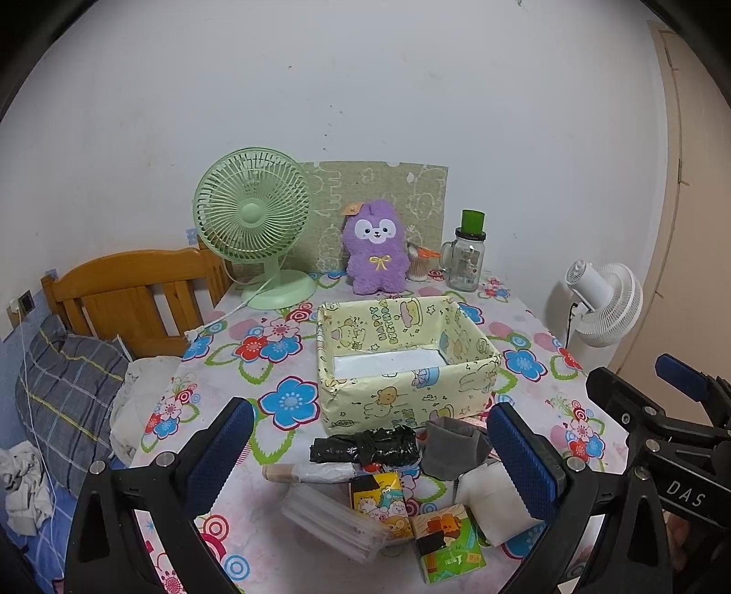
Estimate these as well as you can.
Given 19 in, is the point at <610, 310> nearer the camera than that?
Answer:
no
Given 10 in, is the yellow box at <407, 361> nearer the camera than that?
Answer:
no
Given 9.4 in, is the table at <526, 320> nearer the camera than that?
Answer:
no
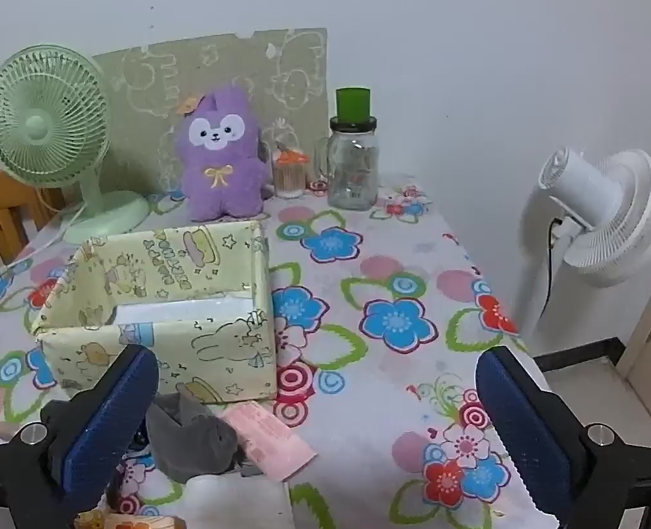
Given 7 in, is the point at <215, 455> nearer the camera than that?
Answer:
no
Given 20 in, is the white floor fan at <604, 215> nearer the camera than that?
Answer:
no
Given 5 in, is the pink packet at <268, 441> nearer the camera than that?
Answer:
no
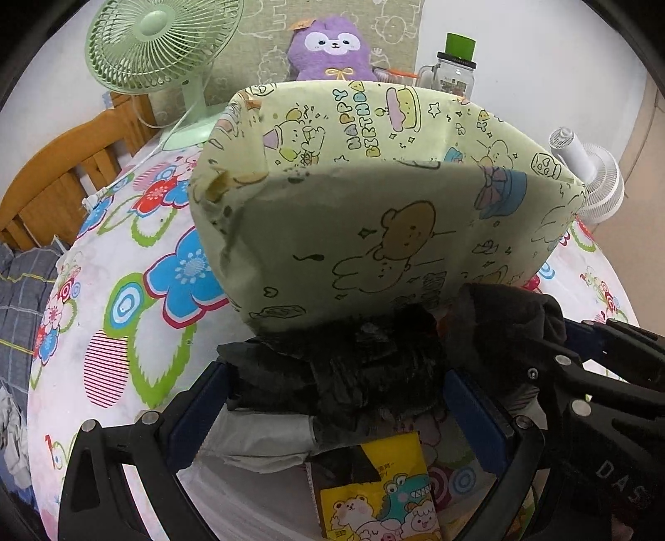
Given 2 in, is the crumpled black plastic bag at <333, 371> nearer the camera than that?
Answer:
no
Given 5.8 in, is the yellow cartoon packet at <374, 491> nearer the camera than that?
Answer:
yes
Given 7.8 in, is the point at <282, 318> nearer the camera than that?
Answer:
yes
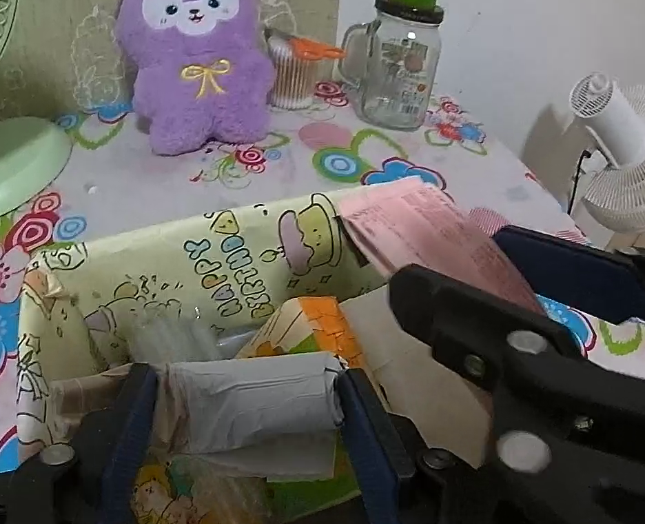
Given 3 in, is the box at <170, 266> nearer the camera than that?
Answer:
no
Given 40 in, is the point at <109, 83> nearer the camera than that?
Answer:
yes
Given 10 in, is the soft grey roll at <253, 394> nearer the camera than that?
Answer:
yes
